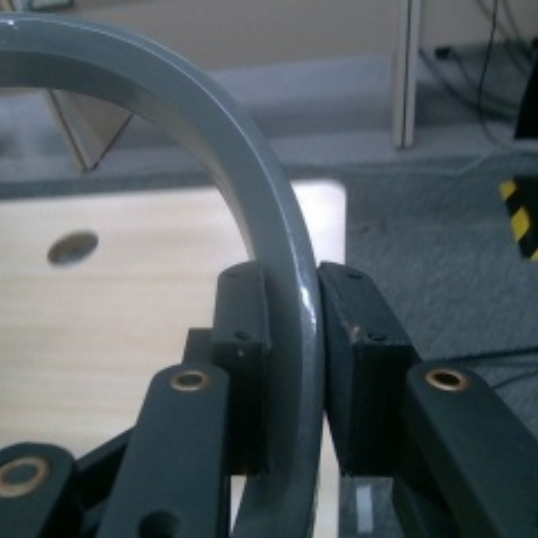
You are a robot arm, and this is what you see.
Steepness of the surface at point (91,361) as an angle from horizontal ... 0°
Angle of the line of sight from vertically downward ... 48°
